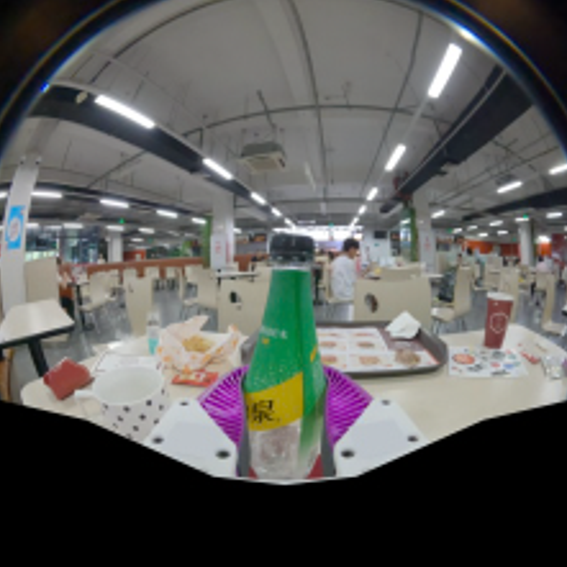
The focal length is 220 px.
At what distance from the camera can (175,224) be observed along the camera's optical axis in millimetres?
6945

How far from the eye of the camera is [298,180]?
19.274 feet

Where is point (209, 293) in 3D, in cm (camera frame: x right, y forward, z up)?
(-78.8, 228.8, -10.9)

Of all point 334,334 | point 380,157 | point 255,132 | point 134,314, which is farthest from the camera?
point 380,157

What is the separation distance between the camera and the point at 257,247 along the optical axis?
7.06 m

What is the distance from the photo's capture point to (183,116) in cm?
281.6

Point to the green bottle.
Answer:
[286, 355]

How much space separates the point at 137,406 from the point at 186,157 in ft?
13.91

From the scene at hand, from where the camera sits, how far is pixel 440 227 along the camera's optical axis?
5.79 metres

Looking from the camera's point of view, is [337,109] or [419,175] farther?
[419,175]

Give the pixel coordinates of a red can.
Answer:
(499,321)

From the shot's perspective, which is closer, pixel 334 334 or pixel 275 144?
pixel 334 334

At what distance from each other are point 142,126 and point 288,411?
3598 millimetres

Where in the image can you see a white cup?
(129, 401)

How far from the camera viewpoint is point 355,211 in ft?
22.12

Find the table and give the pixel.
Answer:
[473,393]

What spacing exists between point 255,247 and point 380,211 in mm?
4158

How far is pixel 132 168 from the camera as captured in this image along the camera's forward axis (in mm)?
3936

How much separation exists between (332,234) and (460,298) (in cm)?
549.8

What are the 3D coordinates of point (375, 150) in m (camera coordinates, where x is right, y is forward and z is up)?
(1.975, 3.878, 2.859)

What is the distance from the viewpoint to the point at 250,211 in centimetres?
704.4

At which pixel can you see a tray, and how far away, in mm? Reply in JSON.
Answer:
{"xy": [383, 347], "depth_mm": 438}
